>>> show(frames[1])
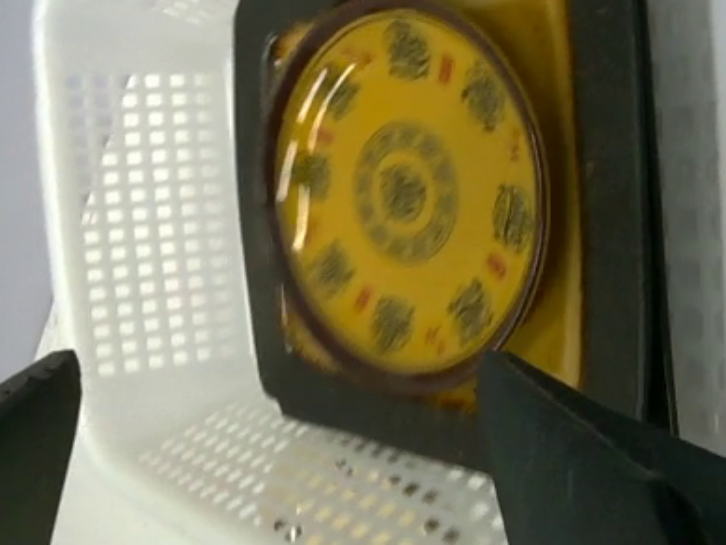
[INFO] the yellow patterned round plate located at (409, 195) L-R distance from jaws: Right 5 centimeters.
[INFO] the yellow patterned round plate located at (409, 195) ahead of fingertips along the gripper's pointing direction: 11 centimeters.
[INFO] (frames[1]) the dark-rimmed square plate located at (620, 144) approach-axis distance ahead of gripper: 8 centimeters.
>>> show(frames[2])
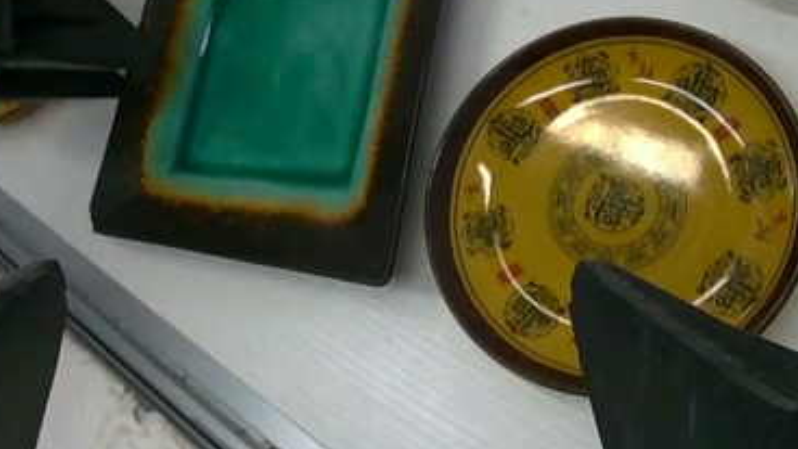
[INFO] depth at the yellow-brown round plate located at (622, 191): 34 centimeters.
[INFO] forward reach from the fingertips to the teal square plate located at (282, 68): 25 centimeters.
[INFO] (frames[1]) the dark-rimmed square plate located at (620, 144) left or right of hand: Right.
